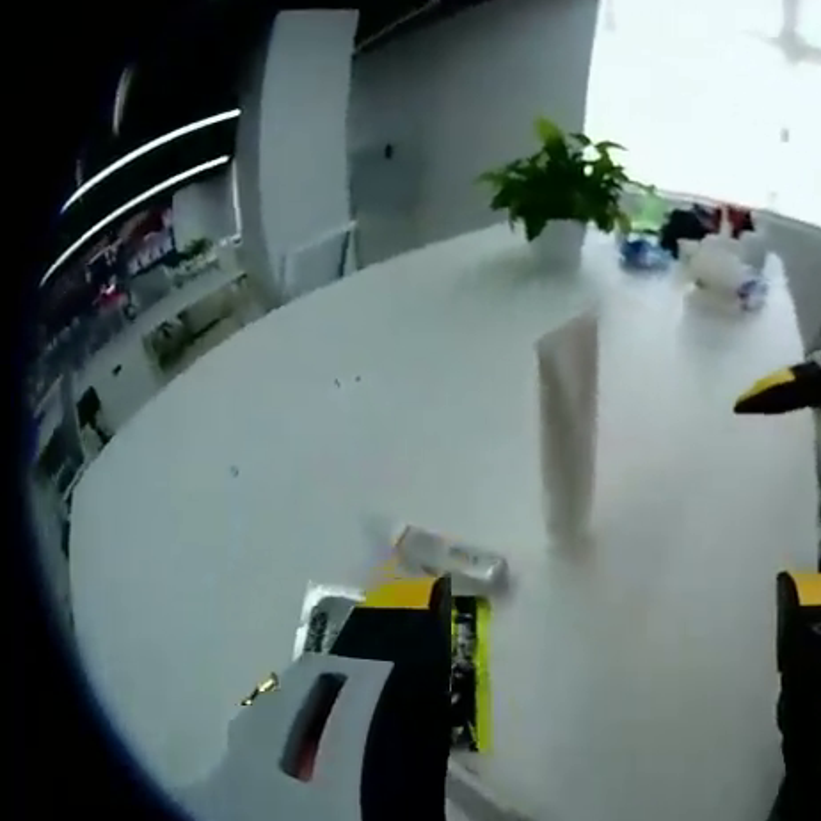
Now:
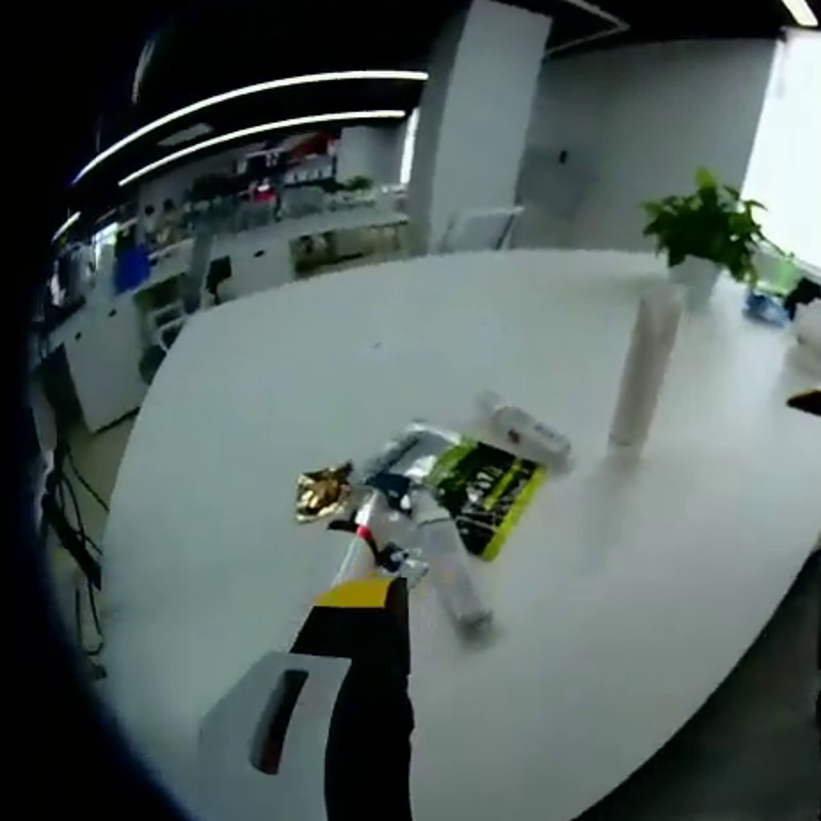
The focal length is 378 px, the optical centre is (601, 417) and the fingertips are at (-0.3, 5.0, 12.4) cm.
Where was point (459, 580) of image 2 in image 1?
[460, 796]
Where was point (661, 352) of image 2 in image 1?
[582, 414]
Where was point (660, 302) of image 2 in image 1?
[568, 353]
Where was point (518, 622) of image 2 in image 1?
[541, 812]
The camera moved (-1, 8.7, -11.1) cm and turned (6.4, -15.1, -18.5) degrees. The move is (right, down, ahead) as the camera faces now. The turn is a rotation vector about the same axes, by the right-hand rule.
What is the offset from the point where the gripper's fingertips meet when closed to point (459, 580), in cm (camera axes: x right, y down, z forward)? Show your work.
Same point in image 1: (460, 796)
Lens distortion: too large to triangulate
Depth: about 21.8 cm
Right of the camera: about -9.3 cm
Down from the camera: about 10.6 cm
From the fingertips = (right, down, depth) - fingertips = (-9.3, 10.6, 21.8) - (-0.3, 5.0, 12.4) = (-9.0, 5.6, 9.4) cm
Would the fingertips close on that exact spot? no
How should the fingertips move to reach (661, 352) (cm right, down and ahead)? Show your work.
Same point in image 1: (582, 414)
Lens distortion: small
With the camera's turn undone = (582, 414) rotated by (-6.4, 15.1, 18.5) degrees = (676, 467)
Parallax in y = 467 - 352 = 115 px
Pixels from centre = 467 - 417 = 50 px
Depth = (focal length * move down - pixels from centre * move ahead) / parallax = (378 * 8.7 - 50 * (-11.1)) / 115 = (3288.6 - (-555)) / 115 = 3843.6 / 115 = 33.4 cm
Right of the camera: about 5.4 cm
Down from the camera: about -5.9 cm
From the fingertips = (right, down, depth) - fingertips = (5.4, -5.9, 33.4) - (-0.3, 5.0, 12.4) = (5.7, -10.9, 21.0) cm
Would the fingertips close on that exact spot? no
